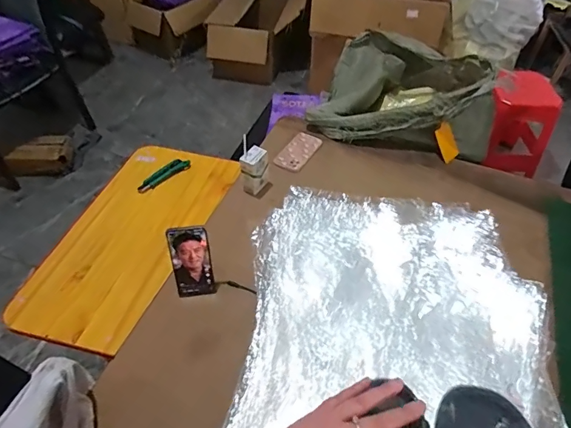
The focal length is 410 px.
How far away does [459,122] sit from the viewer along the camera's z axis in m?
1.23

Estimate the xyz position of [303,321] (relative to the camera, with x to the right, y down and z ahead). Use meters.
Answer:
(0.025, 0.144, 0.544)

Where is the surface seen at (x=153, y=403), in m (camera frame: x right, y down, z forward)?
(-0.247, 0.358, 0.794)

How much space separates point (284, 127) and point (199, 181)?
1.133ft

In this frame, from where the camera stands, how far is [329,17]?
224.0cm

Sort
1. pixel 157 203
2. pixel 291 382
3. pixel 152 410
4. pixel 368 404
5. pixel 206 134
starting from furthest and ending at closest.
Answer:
pixel 206 134 > pixel 157 203 > pixel 152 410 > pixel 291 382 > pixel 368 404

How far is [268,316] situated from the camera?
0.55 metres

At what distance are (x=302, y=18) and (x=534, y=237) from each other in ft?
6.07

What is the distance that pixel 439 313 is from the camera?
0.54 metres

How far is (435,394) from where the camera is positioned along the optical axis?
47.7 centimetres

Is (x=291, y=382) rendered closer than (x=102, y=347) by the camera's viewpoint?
Yes

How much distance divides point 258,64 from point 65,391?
229.8cm

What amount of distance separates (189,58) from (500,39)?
196.1 centimetres

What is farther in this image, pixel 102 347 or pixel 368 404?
pixel 102 347

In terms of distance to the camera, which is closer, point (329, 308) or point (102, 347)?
point (329, 308)

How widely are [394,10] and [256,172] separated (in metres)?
1.64

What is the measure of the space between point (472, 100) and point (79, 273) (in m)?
1.12

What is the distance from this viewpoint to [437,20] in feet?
7.03

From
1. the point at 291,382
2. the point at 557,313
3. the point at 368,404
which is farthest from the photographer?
the point at 557,313

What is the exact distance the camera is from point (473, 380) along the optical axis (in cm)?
48.3

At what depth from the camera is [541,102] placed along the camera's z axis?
5.770 ft

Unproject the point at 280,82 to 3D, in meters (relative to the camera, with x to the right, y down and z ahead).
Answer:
(-0.026, -0.844, 2.623)

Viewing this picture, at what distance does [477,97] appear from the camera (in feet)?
3.77
